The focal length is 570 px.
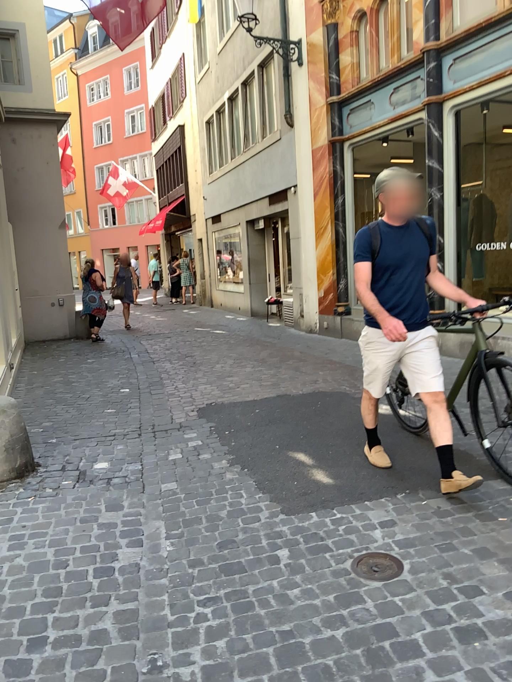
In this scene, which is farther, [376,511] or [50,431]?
[50,431]

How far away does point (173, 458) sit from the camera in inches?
148

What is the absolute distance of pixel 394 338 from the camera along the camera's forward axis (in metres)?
2.76

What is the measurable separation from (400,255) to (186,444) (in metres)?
2.00

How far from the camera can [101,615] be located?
2137mm

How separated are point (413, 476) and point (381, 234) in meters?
1.34

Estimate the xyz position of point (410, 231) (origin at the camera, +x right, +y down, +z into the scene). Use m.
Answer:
(0.83, -0.58, 3.06)

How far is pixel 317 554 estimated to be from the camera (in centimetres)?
244

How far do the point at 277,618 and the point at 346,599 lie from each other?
0.89 ft

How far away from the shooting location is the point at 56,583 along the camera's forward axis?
2.34 m

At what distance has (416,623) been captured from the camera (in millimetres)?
1952

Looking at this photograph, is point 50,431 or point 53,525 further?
point 50,431

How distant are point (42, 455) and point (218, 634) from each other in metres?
2.31

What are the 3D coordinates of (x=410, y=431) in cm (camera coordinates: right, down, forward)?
(106, 64, 391)

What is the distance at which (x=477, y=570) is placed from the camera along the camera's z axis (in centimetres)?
223

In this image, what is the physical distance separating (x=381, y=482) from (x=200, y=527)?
3.39ft

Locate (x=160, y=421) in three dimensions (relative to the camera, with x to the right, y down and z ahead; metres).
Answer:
(-0.80, 0.68, 4.70)

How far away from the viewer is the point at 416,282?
3105 millimetres

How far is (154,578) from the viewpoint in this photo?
7.73 feet

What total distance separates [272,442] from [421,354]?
133 centimetres
